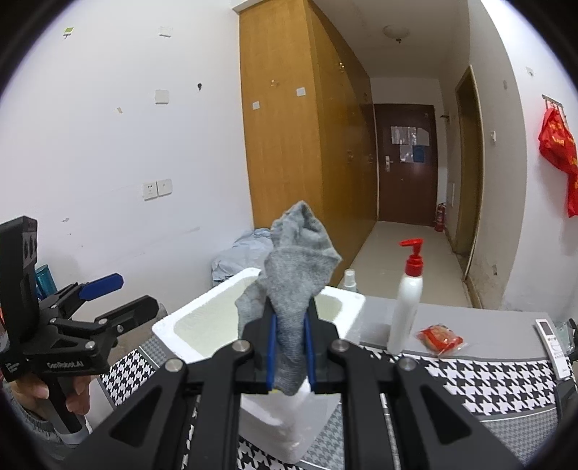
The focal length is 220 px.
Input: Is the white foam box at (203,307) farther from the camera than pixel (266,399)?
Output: yes
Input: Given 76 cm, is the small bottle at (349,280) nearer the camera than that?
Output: yes
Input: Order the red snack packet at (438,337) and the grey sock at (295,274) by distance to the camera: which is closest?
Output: grey sock
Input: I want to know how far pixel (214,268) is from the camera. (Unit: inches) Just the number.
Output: 53.1
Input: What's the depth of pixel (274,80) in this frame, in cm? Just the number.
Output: 121.0
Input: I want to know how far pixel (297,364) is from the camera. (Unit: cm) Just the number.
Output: 10.5
